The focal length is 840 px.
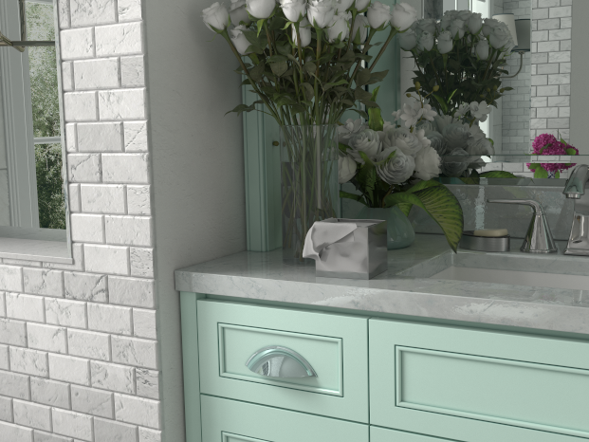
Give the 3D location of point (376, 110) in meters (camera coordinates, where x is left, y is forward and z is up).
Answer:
(-0.19, 1.98, 0.26)

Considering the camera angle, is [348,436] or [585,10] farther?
[585,10]

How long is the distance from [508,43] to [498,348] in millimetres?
941

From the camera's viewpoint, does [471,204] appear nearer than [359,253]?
No

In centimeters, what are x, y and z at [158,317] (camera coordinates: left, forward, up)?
(29, 178, -21)

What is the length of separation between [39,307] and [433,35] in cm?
122

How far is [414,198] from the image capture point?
6.29ft

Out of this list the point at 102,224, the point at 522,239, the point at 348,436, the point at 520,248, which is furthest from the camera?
the point at 522,239

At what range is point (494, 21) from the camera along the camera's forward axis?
7.04ft

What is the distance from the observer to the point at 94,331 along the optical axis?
1.87 metres

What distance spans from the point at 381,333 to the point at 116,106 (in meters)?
0.72

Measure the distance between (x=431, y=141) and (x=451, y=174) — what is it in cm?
22

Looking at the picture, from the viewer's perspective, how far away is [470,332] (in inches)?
59.7

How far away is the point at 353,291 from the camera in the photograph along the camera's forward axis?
1615 mm

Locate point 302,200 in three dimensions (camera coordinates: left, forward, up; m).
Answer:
(-0.02, 1.82, 0.04)

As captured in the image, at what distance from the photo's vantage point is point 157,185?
1.76m

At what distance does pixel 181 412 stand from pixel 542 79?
1183 millimetres

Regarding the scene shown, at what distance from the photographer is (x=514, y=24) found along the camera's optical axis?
6.97 feet

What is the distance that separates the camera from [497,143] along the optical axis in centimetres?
218

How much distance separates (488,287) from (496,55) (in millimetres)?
802

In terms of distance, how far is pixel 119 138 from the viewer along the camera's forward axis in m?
1.76

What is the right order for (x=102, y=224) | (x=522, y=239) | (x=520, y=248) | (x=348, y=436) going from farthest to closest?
(x=522, y=239) > (x=520, y=248) > (x=102, y=224) > (x=348, y=436)

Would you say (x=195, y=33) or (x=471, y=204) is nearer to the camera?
(x=195, y=33)
